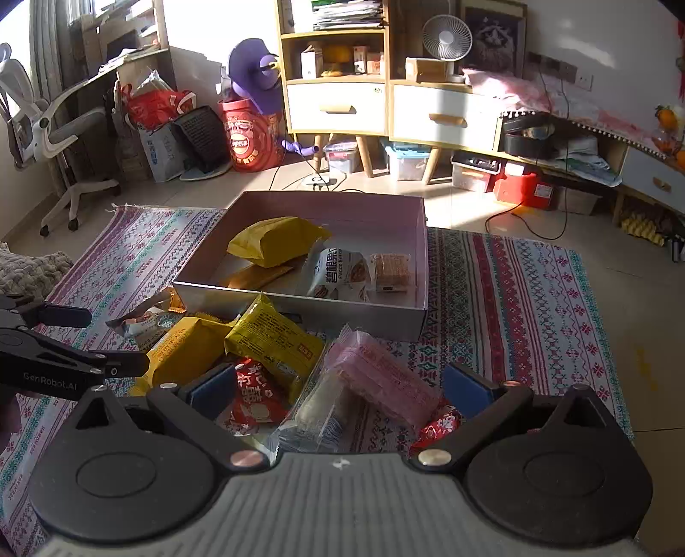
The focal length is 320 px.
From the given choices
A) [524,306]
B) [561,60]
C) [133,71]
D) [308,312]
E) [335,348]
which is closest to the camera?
[335,348]

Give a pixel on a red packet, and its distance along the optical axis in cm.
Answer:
(252, 398), 22.2 cm

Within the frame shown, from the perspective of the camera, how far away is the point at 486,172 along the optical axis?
0.988 meters

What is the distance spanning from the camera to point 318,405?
0.731 ft

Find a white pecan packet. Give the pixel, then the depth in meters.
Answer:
(338, 274), 0.292 meters

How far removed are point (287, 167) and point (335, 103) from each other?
0.395 m

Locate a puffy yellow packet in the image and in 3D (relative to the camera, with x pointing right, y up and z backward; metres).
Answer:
(279, 241), at (-0.064, 0.053, -0.332)

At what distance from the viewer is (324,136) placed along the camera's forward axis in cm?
114.4

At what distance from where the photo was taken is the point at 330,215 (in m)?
0.429

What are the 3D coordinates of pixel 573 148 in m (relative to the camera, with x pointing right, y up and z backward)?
(0.841, 0.514, -0.833)

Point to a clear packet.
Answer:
[317,415]

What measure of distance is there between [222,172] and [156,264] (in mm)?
1099

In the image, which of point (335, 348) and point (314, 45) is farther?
point (314, 45)

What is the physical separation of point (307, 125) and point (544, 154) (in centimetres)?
88.0

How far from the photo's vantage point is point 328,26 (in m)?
0.784

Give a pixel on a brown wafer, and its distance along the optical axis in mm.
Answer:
(392, 268), 325 mm

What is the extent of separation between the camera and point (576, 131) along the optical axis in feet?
2.624

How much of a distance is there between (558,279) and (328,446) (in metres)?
0.338

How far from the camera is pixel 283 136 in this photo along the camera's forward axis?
130.6cm

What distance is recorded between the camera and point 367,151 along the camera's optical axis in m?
1.146

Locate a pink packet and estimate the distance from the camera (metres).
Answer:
(384, 381), 0.217 metres

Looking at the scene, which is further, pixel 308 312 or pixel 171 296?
pixel 171 296

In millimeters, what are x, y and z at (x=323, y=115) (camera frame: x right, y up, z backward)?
(-57, 640, -1042)
